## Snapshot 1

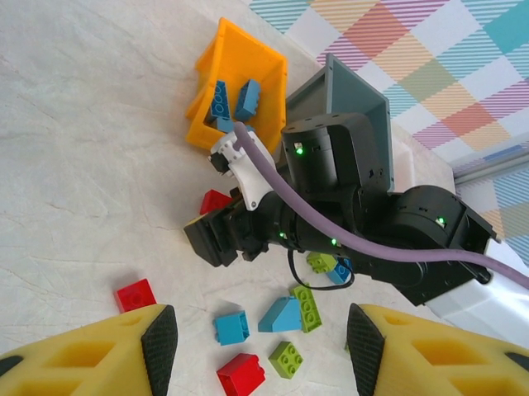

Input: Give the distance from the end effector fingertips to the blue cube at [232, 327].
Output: 12.0 inches
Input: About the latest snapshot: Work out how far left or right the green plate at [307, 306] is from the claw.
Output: right by 2.7 inches
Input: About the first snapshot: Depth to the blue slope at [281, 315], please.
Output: 16.2 inches
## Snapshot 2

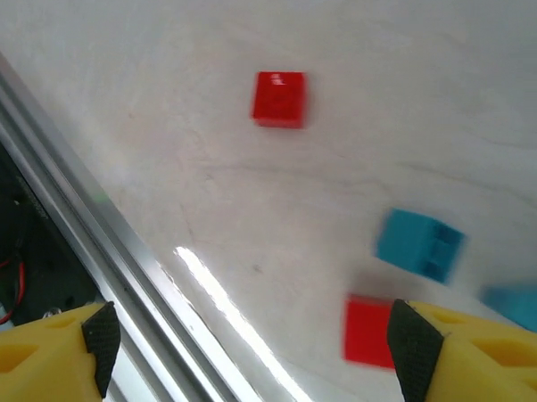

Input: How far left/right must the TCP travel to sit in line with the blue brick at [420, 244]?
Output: right by 3.5 inches
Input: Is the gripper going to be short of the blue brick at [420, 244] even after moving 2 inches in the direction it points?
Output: yes
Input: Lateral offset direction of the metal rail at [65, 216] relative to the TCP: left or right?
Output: left
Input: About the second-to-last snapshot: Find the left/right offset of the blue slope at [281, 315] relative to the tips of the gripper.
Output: right by 1.1 inches
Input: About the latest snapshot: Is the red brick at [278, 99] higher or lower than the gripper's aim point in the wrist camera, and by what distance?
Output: up by 1.0 inches
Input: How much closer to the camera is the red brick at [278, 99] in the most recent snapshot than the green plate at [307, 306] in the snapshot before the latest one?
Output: 9.6 inches
